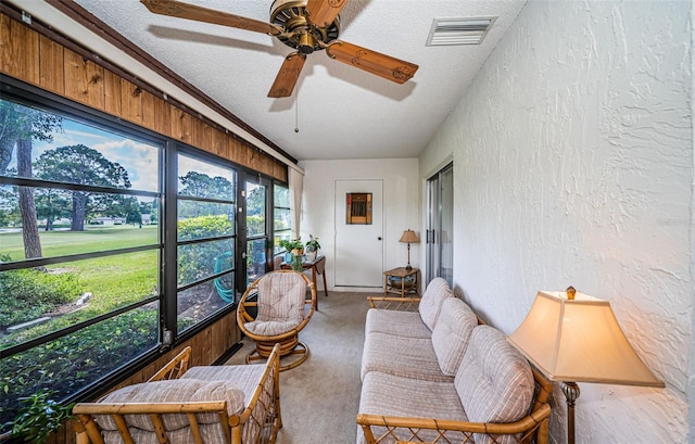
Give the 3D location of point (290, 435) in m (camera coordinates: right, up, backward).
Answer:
(-0.36, -1.37, -1.67)

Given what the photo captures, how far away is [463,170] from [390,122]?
1.07m

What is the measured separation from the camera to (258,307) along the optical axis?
2.77 meters

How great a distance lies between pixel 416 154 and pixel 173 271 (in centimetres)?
384

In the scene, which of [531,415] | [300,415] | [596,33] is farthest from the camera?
[300,415]

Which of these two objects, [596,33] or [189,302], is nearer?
[596,33]

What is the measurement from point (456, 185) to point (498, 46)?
3.78 feet

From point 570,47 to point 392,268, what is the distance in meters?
4.07

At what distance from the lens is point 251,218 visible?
11.2 ft

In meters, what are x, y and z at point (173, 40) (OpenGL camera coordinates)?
(-1.06, 1.10, -1.58)

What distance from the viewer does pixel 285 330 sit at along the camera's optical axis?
242 centimetres

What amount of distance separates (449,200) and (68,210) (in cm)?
313

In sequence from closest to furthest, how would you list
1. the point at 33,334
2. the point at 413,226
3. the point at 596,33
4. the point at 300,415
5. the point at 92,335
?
the point at 596,33
the point at 33,334
the point at 92,335
the point at 300,415
the point at 413,226

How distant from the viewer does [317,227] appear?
4.98 m

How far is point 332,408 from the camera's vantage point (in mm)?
1902

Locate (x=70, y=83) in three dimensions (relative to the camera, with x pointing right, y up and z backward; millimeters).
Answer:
(-1443, 723, -1357)

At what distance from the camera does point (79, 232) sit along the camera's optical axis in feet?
4.87

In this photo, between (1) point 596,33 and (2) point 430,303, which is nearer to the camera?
(1) point 596,33

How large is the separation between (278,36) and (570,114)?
3.93 feet

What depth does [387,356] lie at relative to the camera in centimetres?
182

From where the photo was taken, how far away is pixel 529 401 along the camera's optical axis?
105 cm

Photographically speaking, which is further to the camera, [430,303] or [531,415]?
[430,303]

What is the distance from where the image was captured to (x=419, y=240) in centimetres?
451
